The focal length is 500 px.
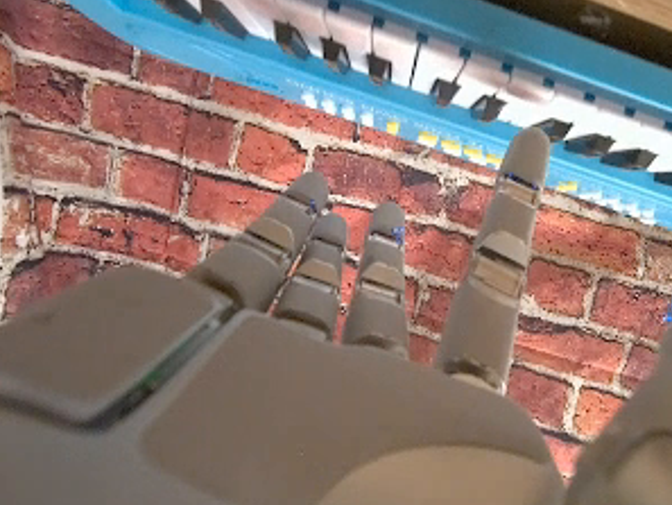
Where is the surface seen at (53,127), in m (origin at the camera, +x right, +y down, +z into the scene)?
(-0.335, -0.142, 0.680)

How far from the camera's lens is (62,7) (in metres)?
0.649

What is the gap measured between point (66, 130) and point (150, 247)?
163mm

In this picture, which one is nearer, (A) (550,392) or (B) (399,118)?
(B) (399,118)

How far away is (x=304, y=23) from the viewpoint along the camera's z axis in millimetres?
184

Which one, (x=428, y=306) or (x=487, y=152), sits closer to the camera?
(x=487, y=152)

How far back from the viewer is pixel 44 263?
2.144ft

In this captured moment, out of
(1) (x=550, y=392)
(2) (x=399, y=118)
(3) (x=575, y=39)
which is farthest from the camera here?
(1) (x=550, y=392)

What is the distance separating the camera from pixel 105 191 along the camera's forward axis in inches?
27.59

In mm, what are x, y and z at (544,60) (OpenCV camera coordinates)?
(70, -60, 157)

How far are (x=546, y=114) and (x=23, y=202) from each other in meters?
0.584

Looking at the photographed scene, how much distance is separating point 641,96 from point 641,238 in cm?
57.0

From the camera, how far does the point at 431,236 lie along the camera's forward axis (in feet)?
2.268

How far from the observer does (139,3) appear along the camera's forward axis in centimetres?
23.3

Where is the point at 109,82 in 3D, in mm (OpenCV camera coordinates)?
(-270, -195, 673)

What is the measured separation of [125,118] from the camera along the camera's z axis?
682 millimetres

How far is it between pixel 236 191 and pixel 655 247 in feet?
1.862

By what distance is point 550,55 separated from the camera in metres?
0.157

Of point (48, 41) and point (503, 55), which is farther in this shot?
point (48, 41)

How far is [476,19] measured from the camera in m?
0.157

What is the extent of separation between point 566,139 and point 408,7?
0.314ft

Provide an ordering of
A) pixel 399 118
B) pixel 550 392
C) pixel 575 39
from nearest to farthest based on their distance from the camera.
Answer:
pixel 575 39 → pixel 399 118 → pixel 550 392

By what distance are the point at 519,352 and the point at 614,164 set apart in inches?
19.21
